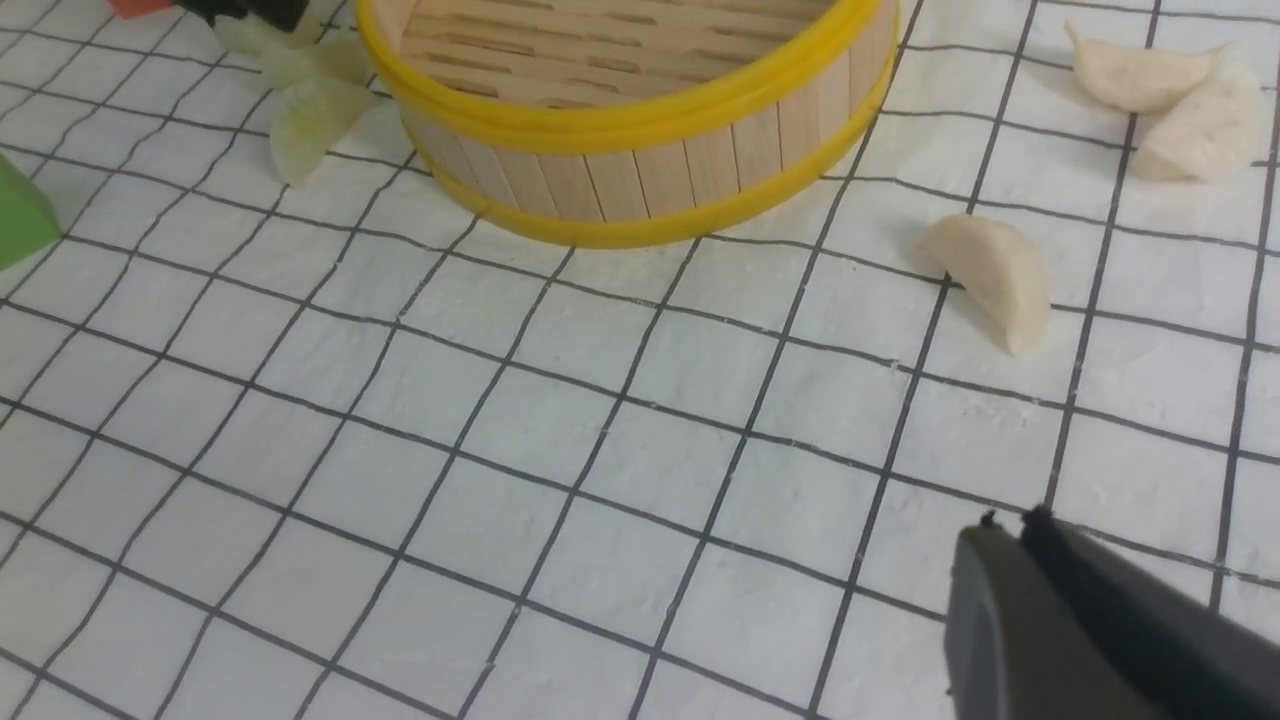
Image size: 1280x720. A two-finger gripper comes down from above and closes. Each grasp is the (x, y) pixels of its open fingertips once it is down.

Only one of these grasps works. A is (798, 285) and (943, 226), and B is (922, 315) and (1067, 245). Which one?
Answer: B

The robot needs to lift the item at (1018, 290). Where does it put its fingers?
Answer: [[937, 305], [1044, 245]]

